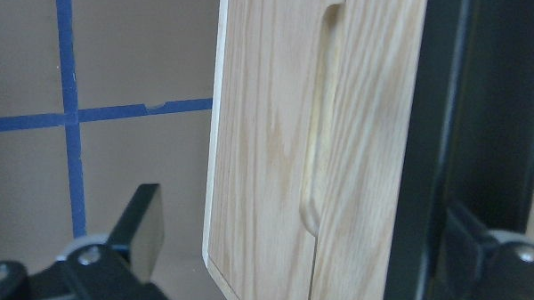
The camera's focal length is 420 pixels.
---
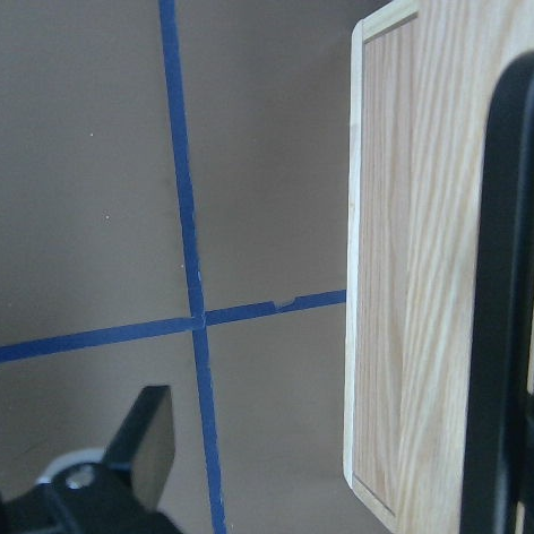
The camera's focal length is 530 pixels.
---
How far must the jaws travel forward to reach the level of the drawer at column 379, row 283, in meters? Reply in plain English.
Ignoring sideways offset, the drawer at column 379, row 283 is ahead of the fingertips along the gripper's axis by 0.191 m.
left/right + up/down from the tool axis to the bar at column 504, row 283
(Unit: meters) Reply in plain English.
The sideways and vertical offset from the gripper's axis to the bar at column 504, row 283 is 0.038 m to the right and 0.042 m up.
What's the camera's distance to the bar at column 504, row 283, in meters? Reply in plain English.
The estimated depth of the bar at column 504, row 283 from the camera is 0.122 m.
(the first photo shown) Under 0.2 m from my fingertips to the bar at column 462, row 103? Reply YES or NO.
YES.
